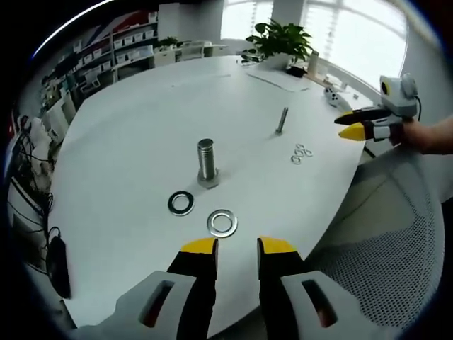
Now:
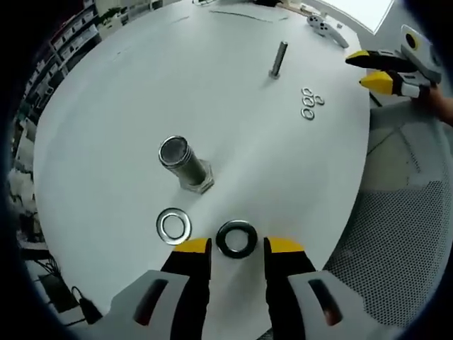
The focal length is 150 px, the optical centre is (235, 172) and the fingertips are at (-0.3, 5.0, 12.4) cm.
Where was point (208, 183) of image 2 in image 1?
[214, 182]
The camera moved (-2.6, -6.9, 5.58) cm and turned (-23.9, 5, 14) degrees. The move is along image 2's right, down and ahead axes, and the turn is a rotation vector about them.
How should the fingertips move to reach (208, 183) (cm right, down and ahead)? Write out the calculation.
Match in image 1: (214, 182)
Lens distortion: small
With the camera's turn undone = (214, 182) rotated by (23.9, -5, -14) degrees = (194, 124)
Disparity in y = 124 - 183 = -59 px
Pixels from centre = 124 - 172 = -48 px
Depth = (focal length * move down - pixels from centre * move ahead) / disparity = (150 * (-6.9) - (-48) * 5.58) / (-59) = (-1035 - (-267.84)) / (-59) = -767.16 / (-59) = 13.0 cm
Right of the camera = (x - centre x) * depth / focal length = (208 - 235) * 13.0 / 150 = -2.3 cm
Down from the camera = (y - centre y) * depth / focal length = (183 - 172) * 13.0 / 150 = 1.0 cm
Offset = (right, down, depth) - fingertips = (-2.3, 1.0, 13.0) - (-0.3, 5.0, 12.4) = (-2.0, -4.0, 0.6) cm
Would closing now pinch that exact spot? no
